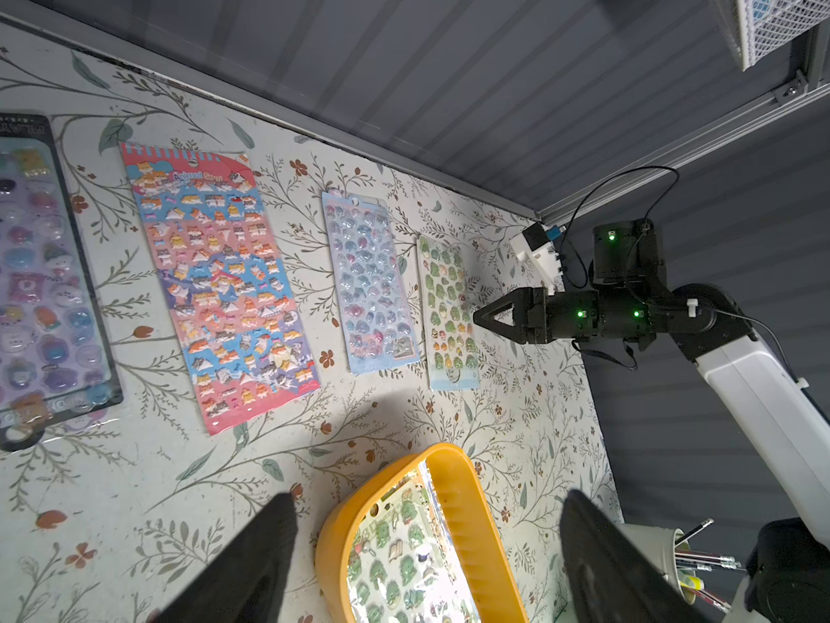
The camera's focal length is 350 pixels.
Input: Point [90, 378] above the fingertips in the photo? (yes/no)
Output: yes
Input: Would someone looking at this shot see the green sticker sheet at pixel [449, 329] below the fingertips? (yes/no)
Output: no
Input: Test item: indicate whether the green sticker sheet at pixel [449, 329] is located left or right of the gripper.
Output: right
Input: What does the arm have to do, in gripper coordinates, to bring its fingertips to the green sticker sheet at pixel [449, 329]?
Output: 32mm right, then 148mm down, then 352mm forward
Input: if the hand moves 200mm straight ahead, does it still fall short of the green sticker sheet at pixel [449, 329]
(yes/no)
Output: yes
